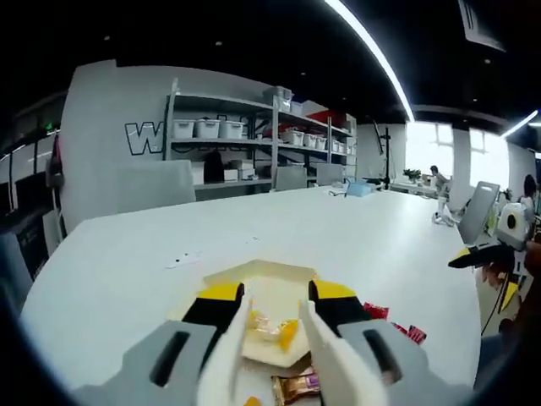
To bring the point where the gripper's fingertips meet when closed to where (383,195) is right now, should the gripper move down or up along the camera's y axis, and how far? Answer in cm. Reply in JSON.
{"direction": "up", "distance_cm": 11.3}

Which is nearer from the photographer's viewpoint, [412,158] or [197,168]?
[197,168]

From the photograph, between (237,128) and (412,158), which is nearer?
(237,128)

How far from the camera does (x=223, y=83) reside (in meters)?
2.44

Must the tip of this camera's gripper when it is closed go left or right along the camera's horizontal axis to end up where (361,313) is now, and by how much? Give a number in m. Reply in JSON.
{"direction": "right", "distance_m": 0.041}

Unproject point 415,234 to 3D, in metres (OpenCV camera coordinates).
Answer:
(0.510, 0.112, 0.483)

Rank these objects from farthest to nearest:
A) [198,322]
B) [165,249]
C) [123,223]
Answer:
[123,223] > [165,249] > [198,322]

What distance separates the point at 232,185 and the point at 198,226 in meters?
1.76

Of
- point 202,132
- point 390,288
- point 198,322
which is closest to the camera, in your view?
point 198,322

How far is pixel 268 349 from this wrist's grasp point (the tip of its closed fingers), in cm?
12.1

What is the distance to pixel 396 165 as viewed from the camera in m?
4.37

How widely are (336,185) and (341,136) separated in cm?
315.9

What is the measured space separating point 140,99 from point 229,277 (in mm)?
2682

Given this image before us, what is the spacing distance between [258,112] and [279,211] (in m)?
2.43

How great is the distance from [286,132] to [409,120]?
4187mm

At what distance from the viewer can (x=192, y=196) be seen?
38.35 inches

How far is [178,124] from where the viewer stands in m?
1.67

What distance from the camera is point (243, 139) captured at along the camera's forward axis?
2179 mm

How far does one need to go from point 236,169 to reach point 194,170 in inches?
24.97

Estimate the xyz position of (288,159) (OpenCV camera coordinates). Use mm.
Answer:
(303, -888, 3510)

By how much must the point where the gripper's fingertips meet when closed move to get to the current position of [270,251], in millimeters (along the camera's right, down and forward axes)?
(-4, 68, 306)

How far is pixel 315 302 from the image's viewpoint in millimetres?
77

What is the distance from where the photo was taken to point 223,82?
242.8 centimetres

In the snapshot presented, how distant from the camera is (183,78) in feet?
6.45

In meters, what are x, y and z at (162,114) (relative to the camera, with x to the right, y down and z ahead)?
(-1.560, -1.250, 1.920)

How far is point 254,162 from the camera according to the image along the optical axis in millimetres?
2982
